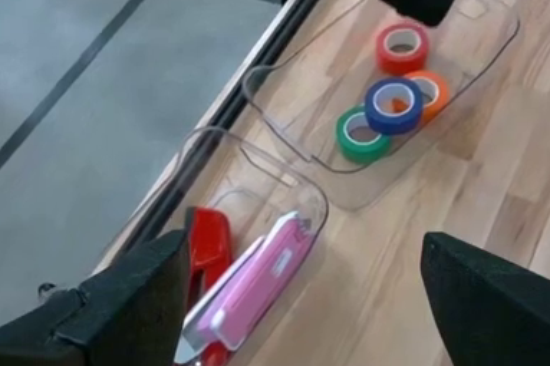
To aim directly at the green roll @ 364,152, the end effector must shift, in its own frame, down.
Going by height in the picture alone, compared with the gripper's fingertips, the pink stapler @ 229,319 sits lower.
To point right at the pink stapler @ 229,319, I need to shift 3.9 cm left and 16.8 cm down.
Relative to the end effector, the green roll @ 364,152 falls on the right.
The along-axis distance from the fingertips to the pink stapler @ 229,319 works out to 20.3 cm.
